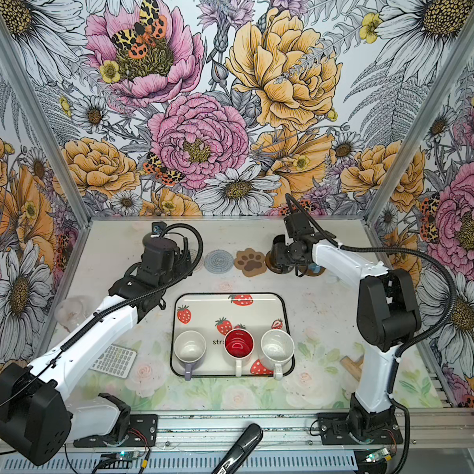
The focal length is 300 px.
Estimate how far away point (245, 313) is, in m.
0.97
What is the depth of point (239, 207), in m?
1.26
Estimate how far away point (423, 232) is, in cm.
97.6
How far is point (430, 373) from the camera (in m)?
0.86
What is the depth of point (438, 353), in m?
0.91
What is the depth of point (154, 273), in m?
0.60
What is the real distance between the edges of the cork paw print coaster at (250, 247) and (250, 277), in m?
0.12
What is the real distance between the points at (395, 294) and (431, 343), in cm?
53.2
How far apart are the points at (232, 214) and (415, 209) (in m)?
0.67
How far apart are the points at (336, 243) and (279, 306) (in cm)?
36.0
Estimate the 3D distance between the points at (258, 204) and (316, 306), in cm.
47.8
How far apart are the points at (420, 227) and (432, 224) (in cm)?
4.8
